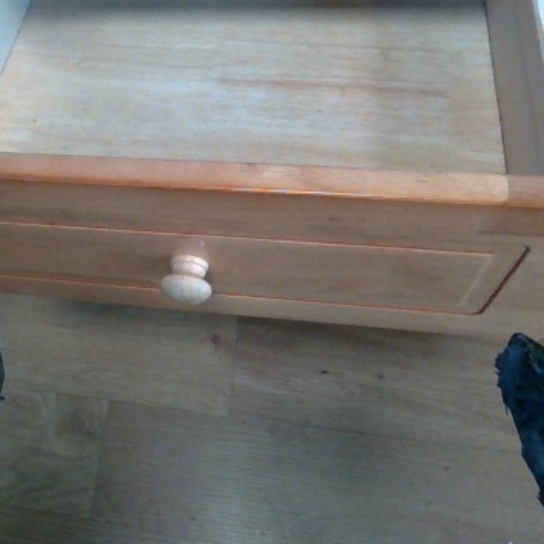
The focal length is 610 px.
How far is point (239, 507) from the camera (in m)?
0.545
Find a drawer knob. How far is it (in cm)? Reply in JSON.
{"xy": [186, 287], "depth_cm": 28.4}
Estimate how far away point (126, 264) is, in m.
0.310
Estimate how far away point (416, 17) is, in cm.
40.1
